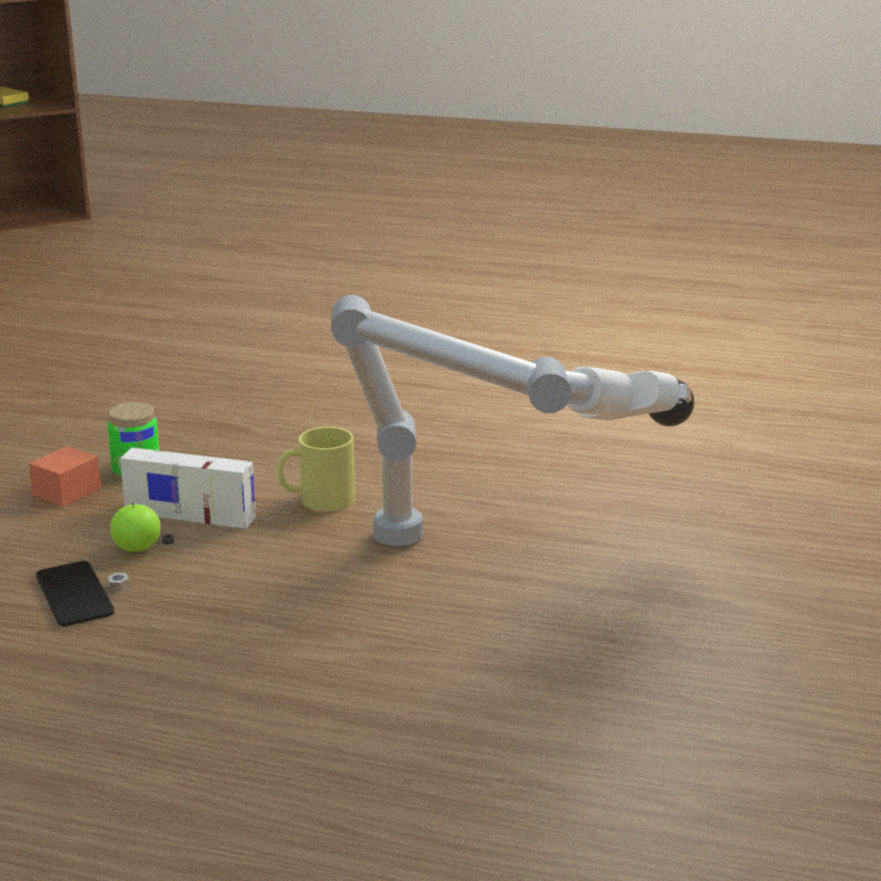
What's the z-distance of the box at pixel x=190, y=486 from the camera? A rough figure will do.
Its depth is about 2.2 m.
Estimate the camera's range to the jar at pixel x=130, y=431. A rough figure will do.
Around 2.3 m.
From this vantage point, how far off is the mug at pixel x=323, y=469? A rough figure will do.
About 2.2 m from the camera.
Depth of the phone at pixel x=74, y=593 from the viewer? A rough figure will do.
About 2.0 m.
What's the length of the vector from the jar at pixel x=130, y=431 to the point at x=61, y=580? A rough figure will do.
The distance is about 0.3 m.
From the camera's point of view, is the point at x=353, y=413 or the point at x=375, y=418 farther away?
The point at x=353, y=413 lies farther out.
